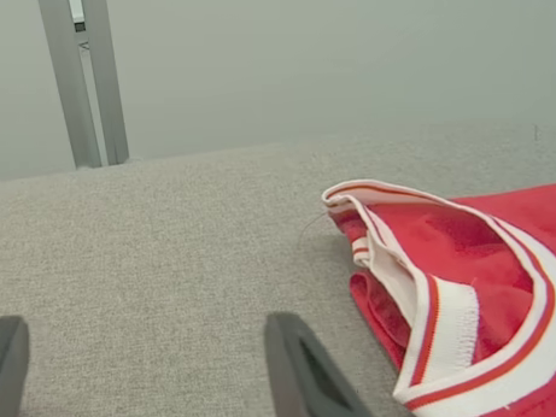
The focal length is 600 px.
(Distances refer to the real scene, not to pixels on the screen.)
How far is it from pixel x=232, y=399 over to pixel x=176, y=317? 60 millimetres
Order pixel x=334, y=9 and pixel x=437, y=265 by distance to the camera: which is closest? Pixel x=437, y=265
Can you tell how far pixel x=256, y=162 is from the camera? 480 millimetres
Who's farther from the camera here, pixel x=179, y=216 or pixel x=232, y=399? Pixel x=179, y=216
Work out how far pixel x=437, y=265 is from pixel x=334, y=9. 573 millimetres
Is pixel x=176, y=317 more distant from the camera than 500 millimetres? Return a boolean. False
